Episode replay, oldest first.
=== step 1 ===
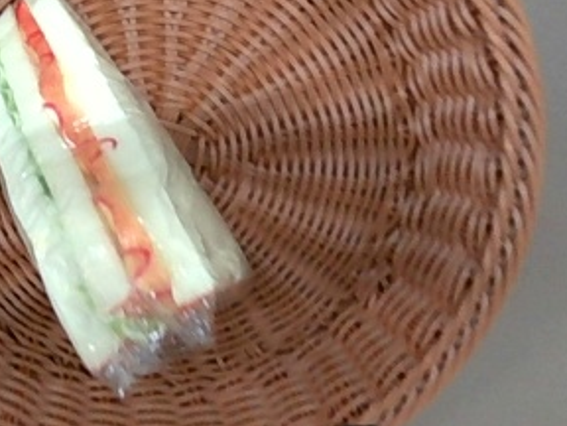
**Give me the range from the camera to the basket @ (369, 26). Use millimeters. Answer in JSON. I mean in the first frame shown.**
{"answer_mm": 322}

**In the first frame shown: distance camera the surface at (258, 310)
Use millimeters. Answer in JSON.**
{"answer_mm": 346}

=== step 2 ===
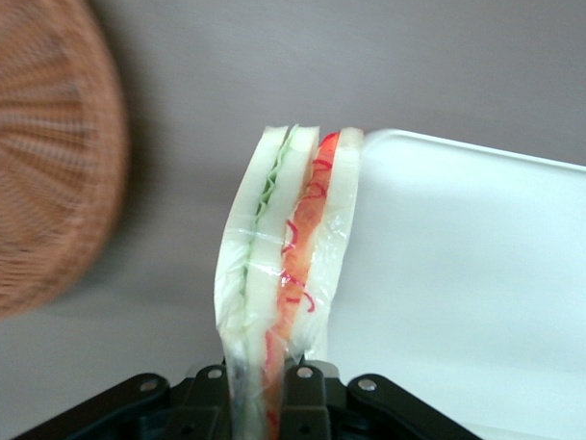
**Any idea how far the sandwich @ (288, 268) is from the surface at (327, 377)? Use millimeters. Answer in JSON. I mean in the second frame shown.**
{"answer_mm": 39}

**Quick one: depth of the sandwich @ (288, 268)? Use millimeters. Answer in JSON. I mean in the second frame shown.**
{"answer_mm": 135}

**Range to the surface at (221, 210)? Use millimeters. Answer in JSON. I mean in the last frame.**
{"answer_mm": 297}

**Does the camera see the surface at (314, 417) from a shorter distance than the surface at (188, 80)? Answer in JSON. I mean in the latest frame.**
{"answer": true}

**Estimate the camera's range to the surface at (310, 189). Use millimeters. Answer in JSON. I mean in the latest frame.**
{"answer_mm": 156}

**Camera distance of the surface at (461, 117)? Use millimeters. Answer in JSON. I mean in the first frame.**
{"answer_mm": 312}

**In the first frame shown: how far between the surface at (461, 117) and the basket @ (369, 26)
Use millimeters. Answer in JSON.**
{"answer_mm": 53}

